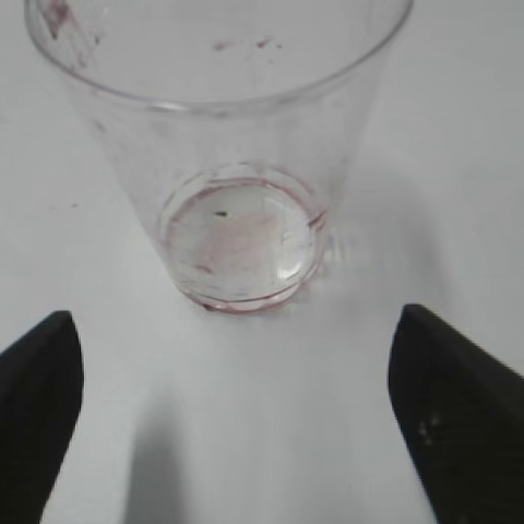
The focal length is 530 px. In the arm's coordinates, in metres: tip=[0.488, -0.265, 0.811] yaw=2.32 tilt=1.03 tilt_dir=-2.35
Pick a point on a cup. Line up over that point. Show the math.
Cup: pixel (225, 108)
Where the gripper would land: (246, 399)
Offset right in the picture ≈ 0.002 m
Offset up in the picture ≈ 0.017 m
Picture right, in the arm's axes = (cos(yaw), sin(yaw)) = (cos(2.32), sin(2.32)) = (-0.681, 0.732)
Picture up, in the arm's axes = (-sin(yaw), cos(yaw)) = (-0.732, -0.681)
Move = offset right · picture right + offset up · picture up = 0.002 · (-0.681, 0.732) + 0.017 · (-0.732, -0.681) = (-0.014, -0.010) m
Target = tip + move = (0.488, -0.265) + (-0.014, -0.010) = (0.474, -0.275) m
Distance to move = √((-0.014)² + (-0.010)²) = 0.017 m
Lined up already (within 0.02 m)? 0.017 < 0.02, so yes
